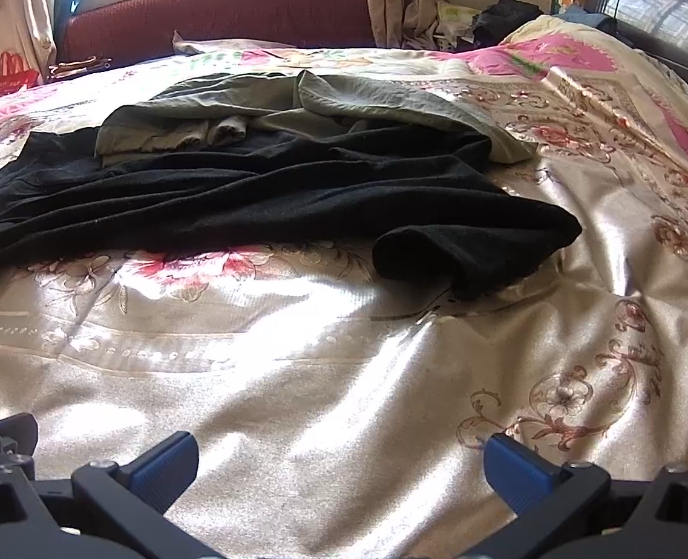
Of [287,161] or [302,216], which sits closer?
[302,216]

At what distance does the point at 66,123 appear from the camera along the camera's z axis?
0.63m

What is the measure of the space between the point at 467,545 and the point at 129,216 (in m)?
0.32

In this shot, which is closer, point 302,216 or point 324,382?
point 324,382

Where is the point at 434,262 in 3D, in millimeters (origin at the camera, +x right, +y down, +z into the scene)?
(59, -12, 289)

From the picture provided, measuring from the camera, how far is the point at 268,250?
32.7 cm

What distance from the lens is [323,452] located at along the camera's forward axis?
0.19 m

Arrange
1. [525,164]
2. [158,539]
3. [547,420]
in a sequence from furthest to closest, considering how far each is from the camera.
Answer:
[525,164] → [547,420] → [158,539]

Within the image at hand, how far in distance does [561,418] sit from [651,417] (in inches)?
2.24

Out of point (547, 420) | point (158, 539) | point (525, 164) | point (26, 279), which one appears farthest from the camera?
point (525, 164)

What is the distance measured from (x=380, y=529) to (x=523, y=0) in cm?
230.5

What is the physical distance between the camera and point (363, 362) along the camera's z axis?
23.9cm

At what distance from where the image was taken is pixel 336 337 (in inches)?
10.01

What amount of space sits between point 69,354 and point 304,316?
5.81 inches

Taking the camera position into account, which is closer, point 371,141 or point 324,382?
point 324,382

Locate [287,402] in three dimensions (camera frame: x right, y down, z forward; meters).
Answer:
(-0.028, 0.060, 0.216)

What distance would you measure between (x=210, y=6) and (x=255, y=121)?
66.62 inches

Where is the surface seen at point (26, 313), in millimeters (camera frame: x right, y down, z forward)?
(-224, 17, 261)

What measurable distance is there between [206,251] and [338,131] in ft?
0.89

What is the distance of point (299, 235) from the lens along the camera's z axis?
0.34 meters

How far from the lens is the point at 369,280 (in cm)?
30.1

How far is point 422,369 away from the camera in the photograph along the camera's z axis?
0.760ft

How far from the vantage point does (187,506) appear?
16.6cm
